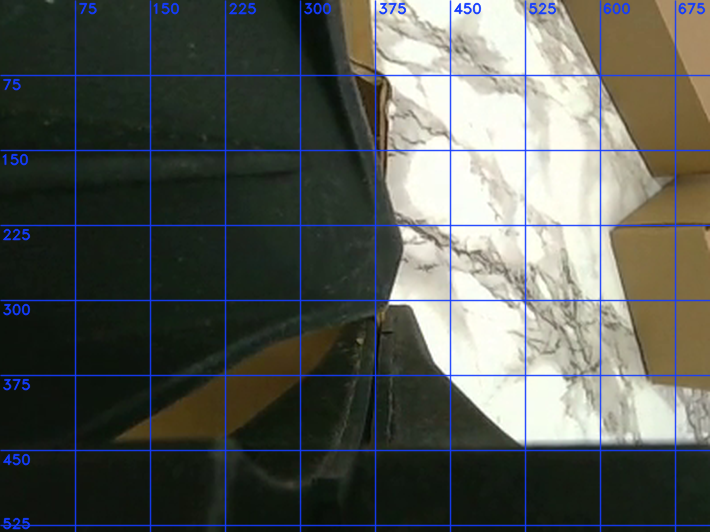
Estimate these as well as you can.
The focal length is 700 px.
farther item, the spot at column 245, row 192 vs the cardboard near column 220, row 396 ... the cardboard near column 220, row 396
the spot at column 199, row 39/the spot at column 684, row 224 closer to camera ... the spot at column 199, row 39
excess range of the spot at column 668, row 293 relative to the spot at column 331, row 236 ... 31cm
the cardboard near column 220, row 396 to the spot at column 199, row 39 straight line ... 15cm
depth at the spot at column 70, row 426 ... 6cm
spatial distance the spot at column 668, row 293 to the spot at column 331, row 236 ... 36cm
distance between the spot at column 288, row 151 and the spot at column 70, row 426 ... 4cm
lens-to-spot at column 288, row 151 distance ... 8cm
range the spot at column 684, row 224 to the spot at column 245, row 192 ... 36cm
